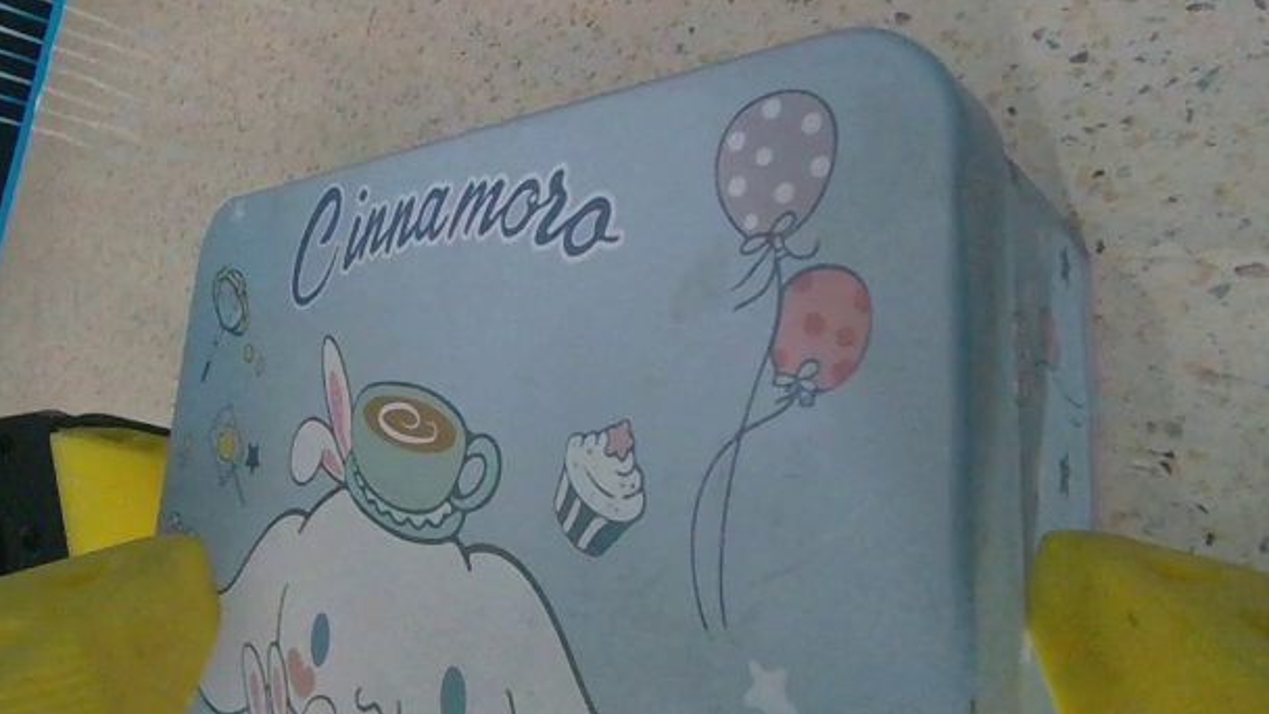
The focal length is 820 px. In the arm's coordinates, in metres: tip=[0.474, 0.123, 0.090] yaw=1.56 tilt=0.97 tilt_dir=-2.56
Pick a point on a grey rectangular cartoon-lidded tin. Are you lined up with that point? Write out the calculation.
Grey rectangular cartoon-lidded tin: pixel (635, 424)
Spot straight below the gripper: (616, 575)
Offset right in the image ≈ 0.004 m
Offset up in the image ≈ 0.017 m
Image right, in the arm's axes = (cos(yaw), sin(yaw)) = (cos(1.56), sin(1.56)) = (0.011, 1.000)
Image up, in the arm's axes = (-sin(yaw), cos(yaw)) = (-1.000, 0.011)
Move = offset right * image right + offset up * image up = 0.004 * (0.011, 1.000) + 0.017 * (-1.000, 0.011) = (-0.017, 0.004) m
New position = tip + move = (0.474, 0.123) + (-0.017, 0.004) = (0.457, 0.127) m
Distance to move = sqrt((-0.017)^2 + 0.004^2) = 0.017 m
Lined up (within 0.02 m)? 0.017 < 0.02, so yes
